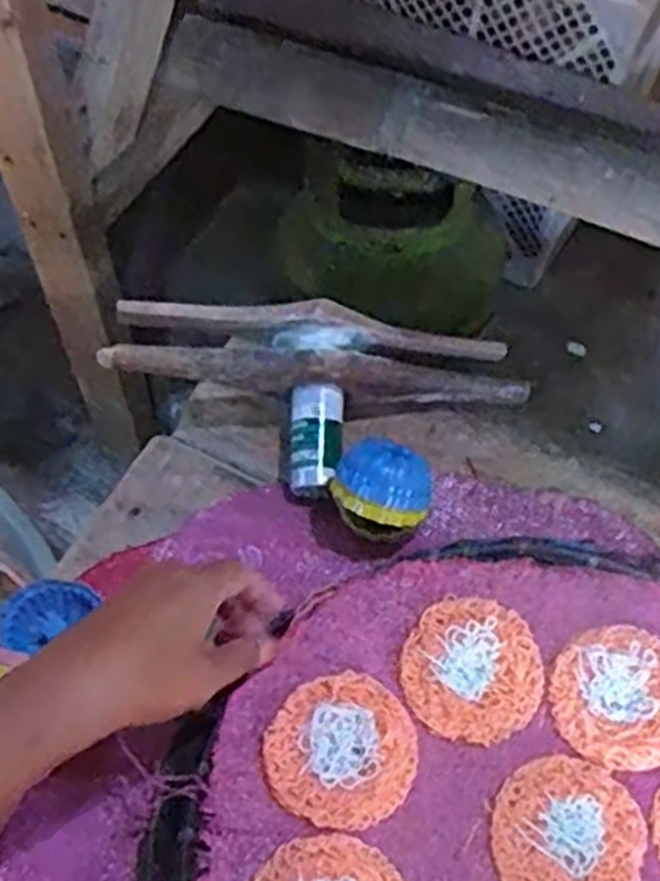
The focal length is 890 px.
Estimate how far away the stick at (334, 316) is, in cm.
59.8
